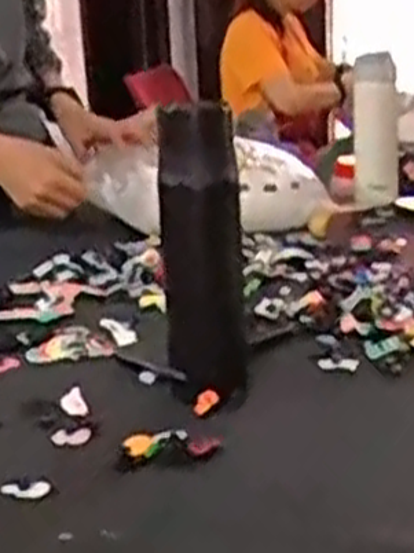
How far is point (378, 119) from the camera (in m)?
1.528
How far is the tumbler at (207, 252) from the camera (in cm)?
81.6
